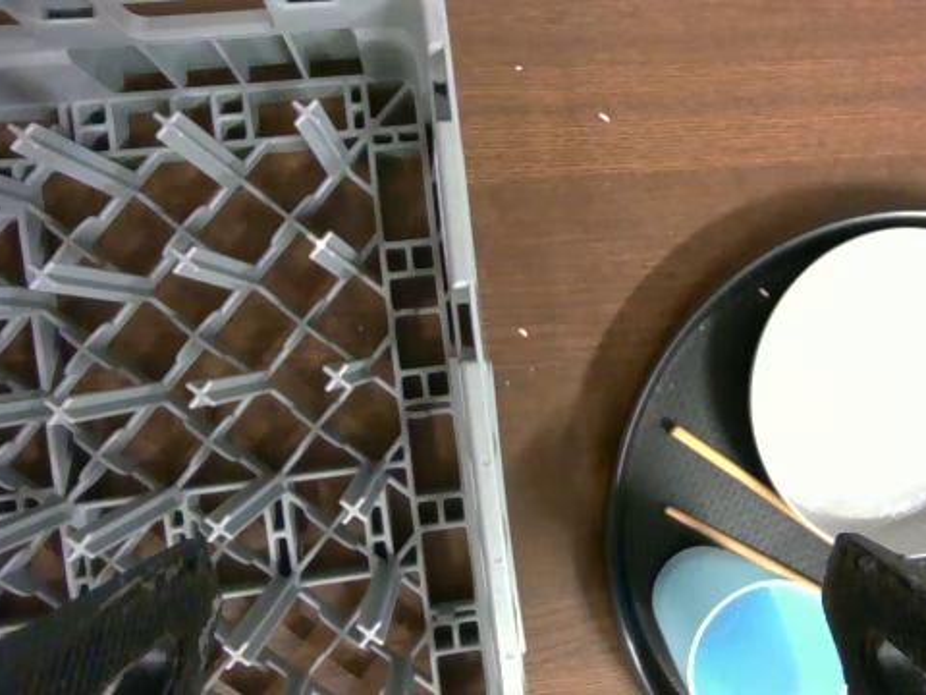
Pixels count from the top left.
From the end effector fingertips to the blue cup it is 26.9cm.
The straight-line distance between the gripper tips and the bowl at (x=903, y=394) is 35.5cm.
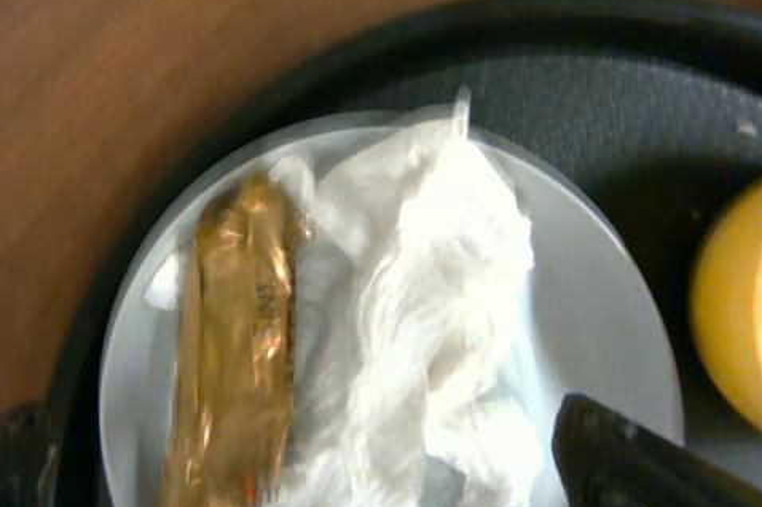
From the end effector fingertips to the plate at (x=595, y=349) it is 12.9cm.
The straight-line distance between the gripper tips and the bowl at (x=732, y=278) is 14.1cm.
